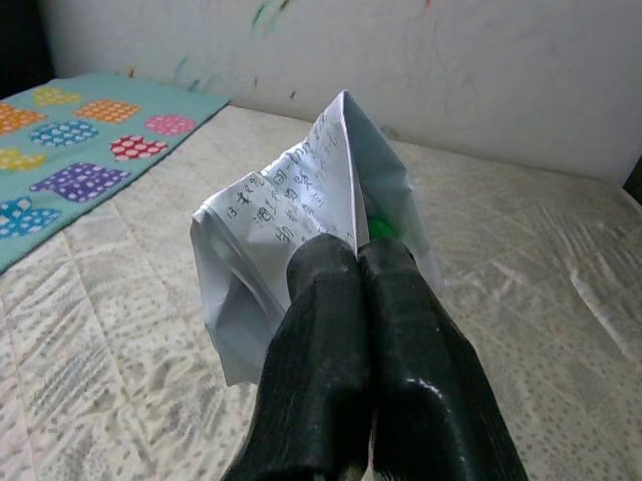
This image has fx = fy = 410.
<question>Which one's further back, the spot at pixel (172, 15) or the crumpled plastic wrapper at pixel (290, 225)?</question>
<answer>spot at pixel (172, 15)</answer>
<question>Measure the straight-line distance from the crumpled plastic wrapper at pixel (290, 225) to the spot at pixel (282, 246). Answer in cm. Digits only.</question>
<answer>0.7</answer>
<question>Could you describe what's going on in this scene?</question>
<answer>Two black gripper fingers are reaching toward a crumpled, pale sheet with dark writing on it. It stands on a light patterned surface, with a colorful mat off to the left. Behind it is a pale wall marked with a few colored scribbles.</answer>
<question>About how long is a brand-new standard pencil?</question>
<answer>About 19 centimeters.</answer>
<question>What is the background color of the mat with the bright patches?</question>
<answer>The mat's background is a light teal.</answer>
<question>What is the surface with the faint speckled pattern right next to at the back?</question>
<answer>It is next to a pale wall.</answer>
